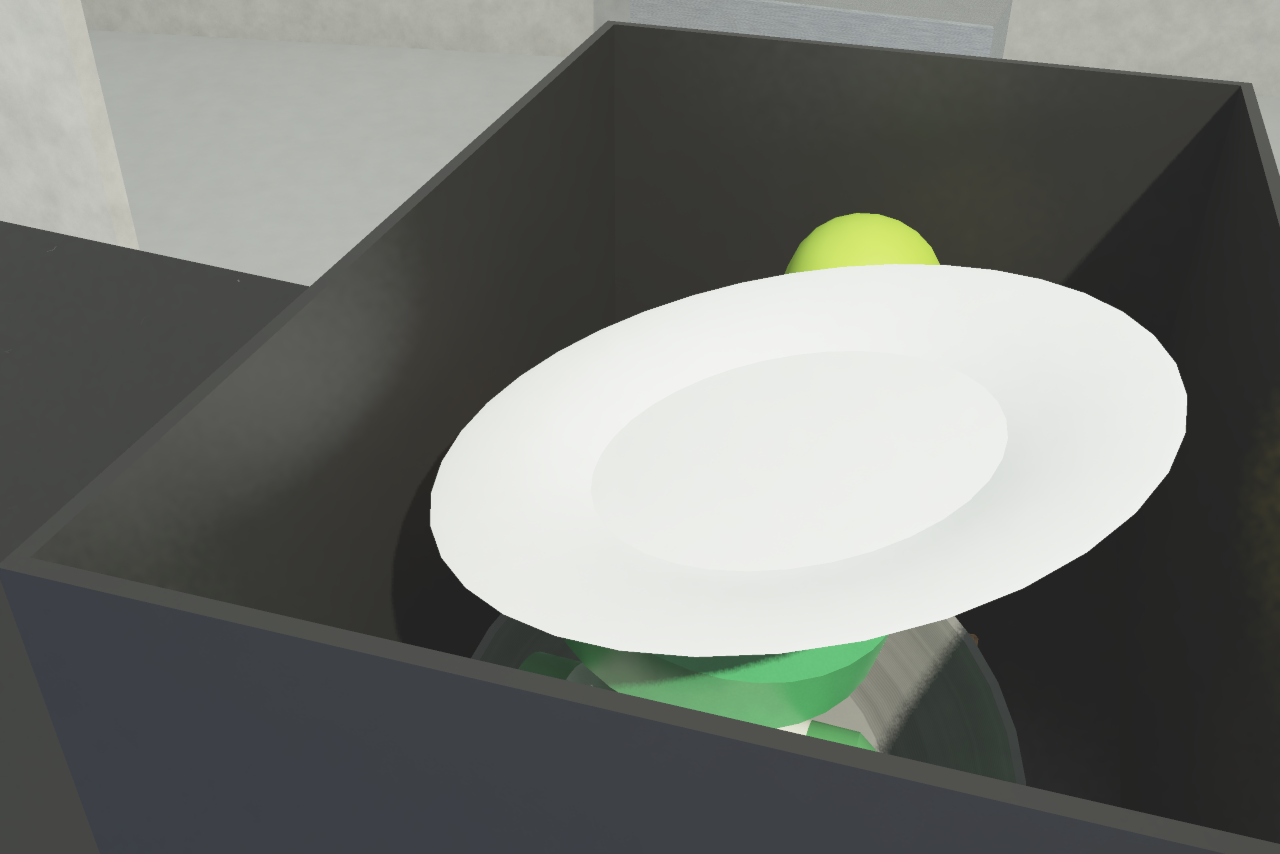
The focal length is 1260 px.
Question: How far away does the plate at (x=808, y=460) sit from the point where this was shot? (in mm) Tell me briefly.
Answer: Maybe 355 millimeters.

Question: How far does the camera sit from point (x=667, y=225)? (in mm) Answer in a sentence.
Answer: Point (x=667, y=225) sits about 585 millimeters away.

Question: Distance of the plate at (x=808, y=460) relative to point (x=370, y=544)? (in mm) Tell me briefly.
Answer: 140 millimeters or so.

